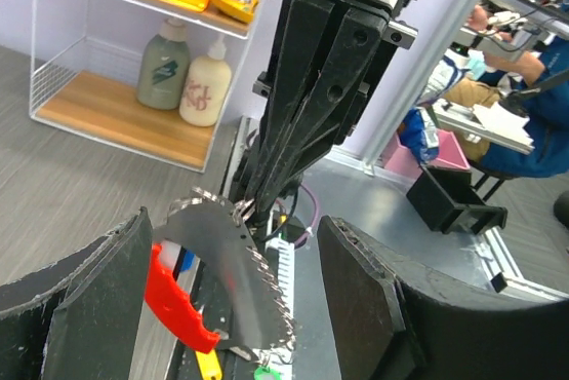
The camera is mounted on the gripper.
The gripper should back off from the yellow-tagged key; which way should it move sideways? right
which direction should the gripper slide sideways so it gets closer to the green tag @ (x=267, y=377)? right
Does pushing the gripper 0.02 m ahead make its fingertips overshoot the yellow-tagged key? True or false? false
Does a 0.01 m forward stroke of the gripper carry the fingertips past the green tag? True or false? false
